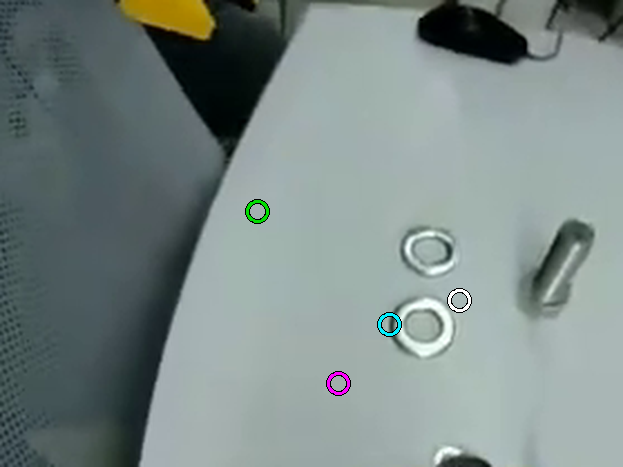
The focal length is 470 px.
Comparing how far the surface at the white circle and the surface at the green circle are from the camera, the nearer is the surface at the white circle.
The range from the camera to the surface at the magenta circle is 24.3 cm.
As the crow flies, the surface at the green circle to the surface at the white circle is 14.6 cm.
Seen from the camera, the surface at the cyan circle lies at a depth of 26.0 cm.
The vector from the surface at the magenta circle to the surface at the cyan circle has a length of 4.5 cm.
